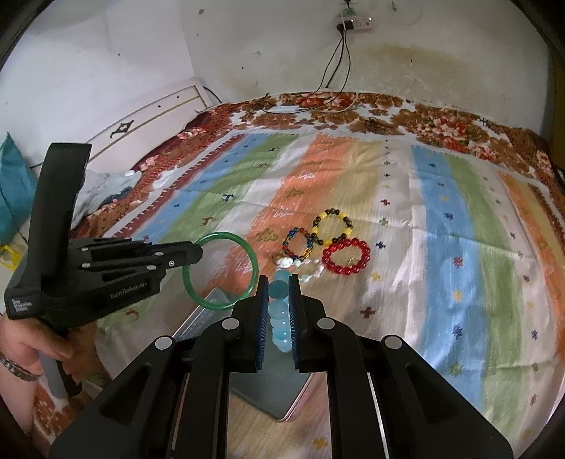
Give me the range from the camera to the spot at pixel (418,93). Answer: It's 27.6 inches away.
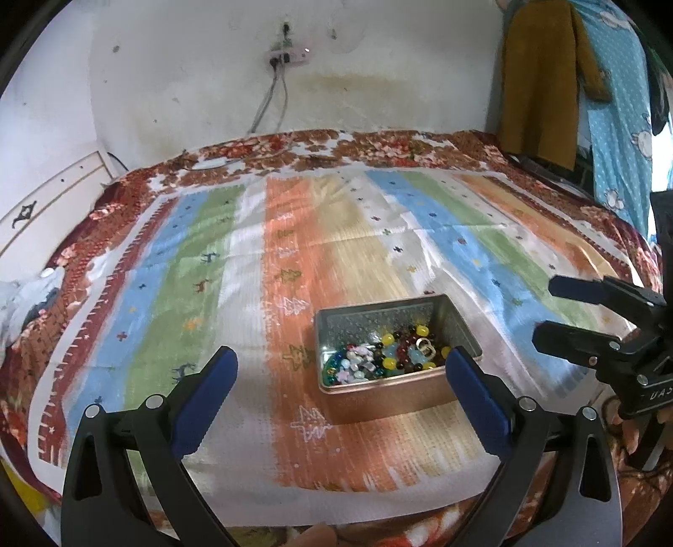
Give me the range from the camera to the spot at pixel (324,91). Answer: It's 36.3 inches away.
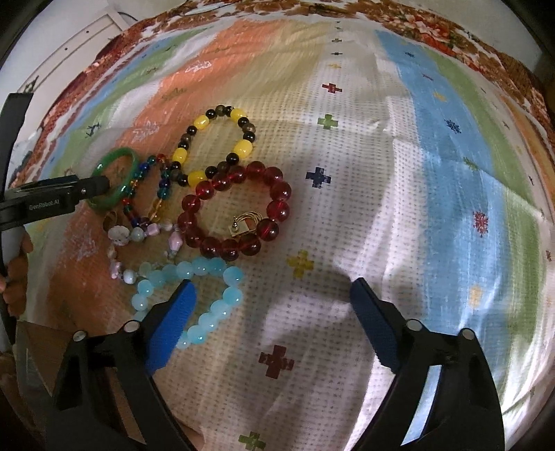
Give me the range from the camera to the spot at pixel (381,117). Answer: It's 6.1 inches away.
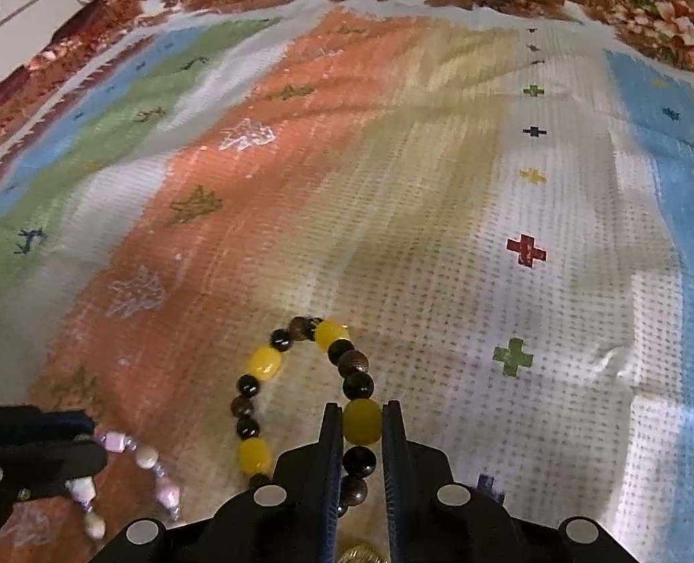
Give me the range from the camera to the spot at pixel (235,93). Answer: It's 12.9 inches away.
